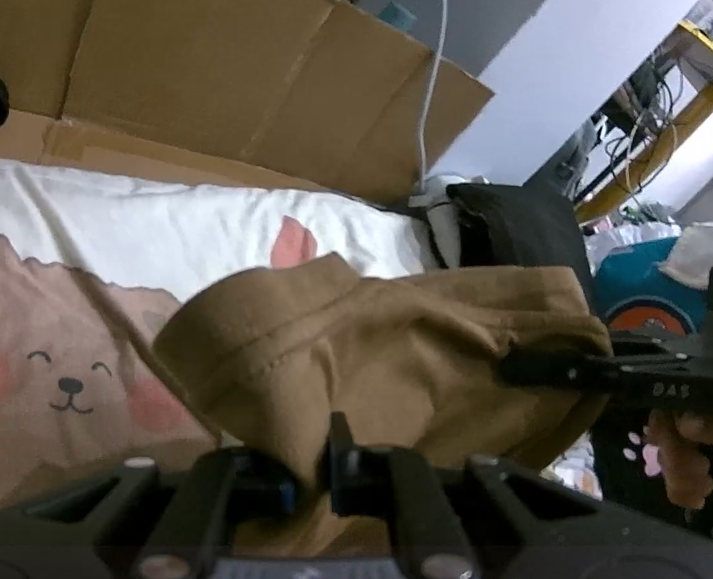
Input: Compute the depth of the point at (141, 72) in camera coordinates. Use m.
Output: 0.406 meters
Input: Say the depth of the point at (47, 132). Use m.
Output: 0.392 meters
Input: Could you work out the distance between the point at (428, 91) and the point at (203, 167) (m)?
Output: 0.259 meters
